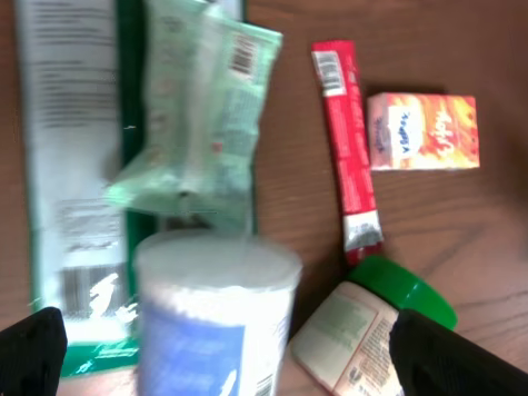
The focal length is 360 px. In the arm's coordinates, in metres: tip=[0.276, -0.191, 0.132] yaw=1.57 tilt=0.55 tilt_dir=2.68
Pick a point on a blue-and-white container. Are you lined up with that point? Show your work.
Blue-and-white container: pixel (218, 279)
Going straight down, the gripper lands at: (187, 285)
Error right in the image ≈ 0.013 m
Error up in the image ≈ 0.003 m
Image right, in the arm's axes = (cos(yaw), sin(yaw)) = (cos(1.57), sin(1.57)) = (0.001, 1.000)
Image up, in the arm's axes = (-sin(yaw), cos(yaw)) = (-1.000, 0.001)
Move = error right × image right + error up × image up = 0.013 × (0.001, 1.000) + 0.003 × (-1.000, 0.001) = (-0.003, 0.013) m
Goal = tip + move = (0.276, -0.191) + (-0.003, 0.013) = (0.273, -0.178) m
Distance to move = √((-0.003)² + 0.013²) = 0.013 m
Lined up (within 0.02 m)? 0.013 < 0.02, so yes
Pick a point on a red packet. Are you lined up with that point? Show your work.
Red packet: pixel (335, 53)
Going straight down, the gripper lands at: (187, 285)
Error right in the image ≈ 0.115 m
Error up in the image ≈ 0.143 m
Image right, in the arm's axes = (cos(yaw), sin(yaw)) = (cos(1.57), sin(1.57)) = (0.001, 1.000)
Image up, in the arm's axes = (-sin(yaw), cos(yaw)) = (-1.000, 0.001)
Move = error right × image right + error up × image up = 0.115 × (0.001, 1.000) + 0.143 × (-1.000, 0.001) = (-0.143, 0.115) m
Goal = tip + move = (0.276, -0.191) + (-0.143, 0.115) = (0.133, -0.076) m
Distance to move = √((-0.143)² + 0.115²) = 0.184 m
Lined up (within 0.02 m)? 0.184 ≥ 0.02, so no
